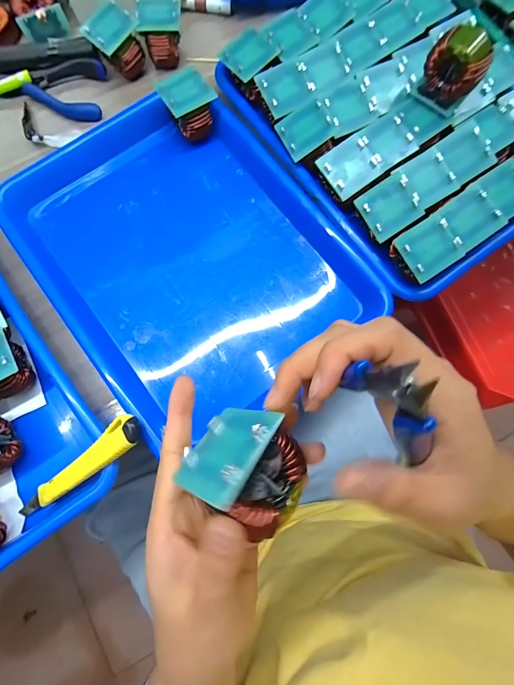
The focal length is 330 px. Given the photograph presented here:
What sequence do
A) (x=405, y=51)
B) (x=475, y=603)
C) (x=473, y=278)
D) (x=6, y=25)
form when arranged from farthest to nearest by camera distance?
1. (x=473, y=278)
2. (x=6, y=25)
3. (x=405, y=51)
4. (x=475, y=603)

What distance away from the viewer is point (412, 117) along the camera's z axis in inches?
12.26

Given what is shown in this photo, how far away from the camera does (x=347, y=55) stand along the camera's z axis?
324mm

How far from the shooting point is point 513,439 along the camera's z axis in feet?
3.84

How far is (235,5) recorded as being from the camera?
395 millimetres

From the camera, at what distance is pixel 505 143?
304mm

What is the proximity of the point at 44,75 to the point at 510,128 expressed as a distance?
0.49m

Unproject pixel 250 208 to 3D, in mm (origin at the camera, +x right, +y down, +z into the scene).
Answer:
(-7, -140, 339)

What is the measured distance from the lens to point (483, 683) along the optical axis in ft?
0.51

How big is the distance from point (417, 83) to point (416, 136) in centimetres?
6.1

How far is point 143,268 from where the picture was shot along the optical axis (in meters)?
0.33

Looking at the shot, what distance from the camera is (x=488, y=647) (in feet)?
0.55

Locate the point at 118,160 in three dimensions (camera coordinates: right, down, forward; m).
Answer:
(-0.150, -0.197, 0.352)

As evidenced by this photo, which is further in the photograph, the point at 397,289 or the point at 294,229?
the point at 294,229

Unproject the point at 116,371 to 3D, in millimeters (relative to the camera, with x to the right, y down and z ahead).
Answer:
(-124, 26, 287)

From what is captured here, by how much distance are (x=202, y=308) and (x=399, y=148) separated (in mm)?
239

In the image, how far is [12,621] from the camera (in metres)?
1.01

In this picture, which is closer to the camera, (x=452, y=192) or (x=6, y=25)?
(x=452, y=192)

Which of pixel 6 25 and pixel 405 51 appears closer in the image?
pixel 405 51

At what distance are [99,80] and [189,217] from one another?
8.19 inches

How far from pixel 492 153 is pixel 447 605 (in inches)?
14.16

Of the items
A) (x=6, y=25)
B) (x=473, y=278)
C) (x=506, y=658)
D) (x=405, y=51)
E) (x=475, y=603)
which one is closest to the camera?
(x=506, y=658)

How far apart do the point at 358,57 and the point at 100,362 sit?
38.6 cm
